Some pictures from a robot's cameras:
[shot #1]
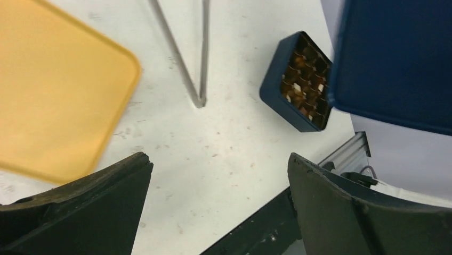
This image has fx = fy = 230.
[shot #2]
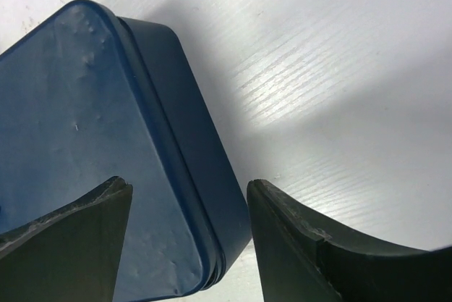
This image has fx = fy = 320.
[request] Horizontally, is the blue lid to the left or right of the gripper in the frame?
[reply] Left
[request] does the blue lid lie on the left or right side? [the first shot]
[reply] Right
